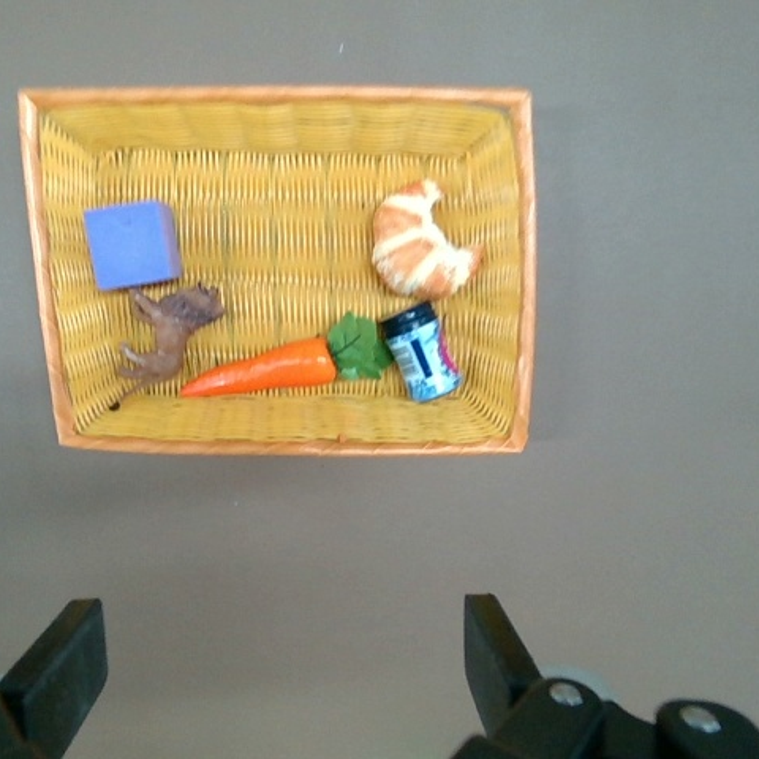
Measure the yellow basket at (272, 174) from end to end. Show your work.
Physical span ≈ 39.3 cm
Opposite edges: (37, 271), (535, 271)
Span in the image = 535 - 37 = 498 px
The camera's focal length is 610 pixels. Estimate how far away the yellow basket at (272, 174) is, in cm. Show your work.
Distance from the camera = focal length · physical span / span in the image = 610 · 39.3 / 498 = 48.1 cm
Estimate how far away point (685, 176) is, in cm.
52.3
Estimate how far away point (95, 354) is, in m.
0.531
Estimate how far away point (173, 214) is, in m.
0.529
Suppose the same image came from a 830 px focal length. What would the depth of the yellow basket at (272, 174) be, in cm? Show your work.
Distance from the camera = focal length · physical span / span in the image = 830 · 39.3 / 498 = 65.5 cm
